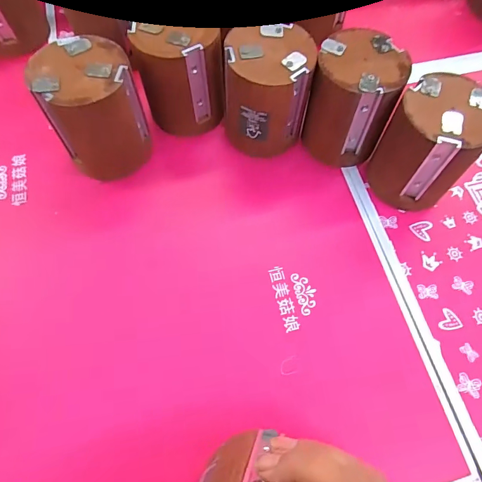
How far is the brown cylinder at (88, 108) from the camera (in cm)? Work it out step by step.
Edge pixels: (55, 40), (135, 172)
True span ≈ 13.8 cm
Span in pixels = √((135 - 55)² + (172 - 40)²) = 154 px
Focal length ≈ 380 px
Distance = focal length × true span / span in pixels = 380 × 13.8 / 154 = 34.1 cm
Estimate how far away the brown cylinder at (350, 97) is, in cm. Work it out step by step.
Edge pixels: (376, 30), (330, 166)
True span ≈ 13.6 cm
Span in pixels = √((376 - 330)² + (166 - 30)²) = 144 px
Distance = focal length × true span / span in pixels = 380 × 13.6 / 144 = 35.9 cm
